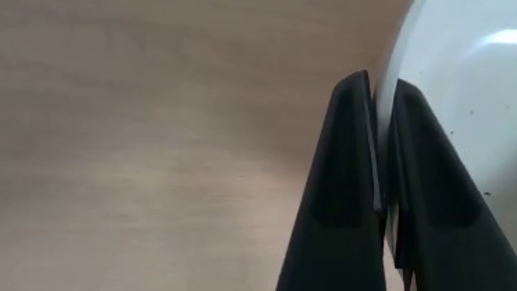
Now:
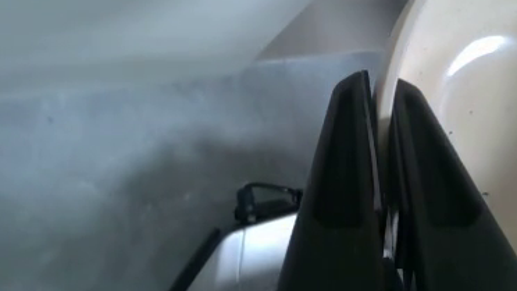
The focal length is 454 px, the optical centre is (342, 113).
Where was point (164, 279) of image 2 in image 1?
out of view
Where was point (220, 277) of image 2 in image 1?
out of view
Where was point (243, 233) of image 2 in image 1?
out of view
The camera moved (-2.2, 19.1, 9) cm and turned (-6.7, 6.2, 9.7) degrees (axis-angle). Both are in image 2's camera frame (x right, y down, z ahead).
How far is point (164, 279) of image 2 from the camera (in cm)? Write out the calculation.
Match in image 1: out of view, so can't triangulate
Estimated depth: about 77.5 cm
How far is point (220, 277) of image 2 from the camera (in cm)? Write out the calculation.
Match in image 1: out of view, so can't triangulate
Estimated depth: about 58.4 cm
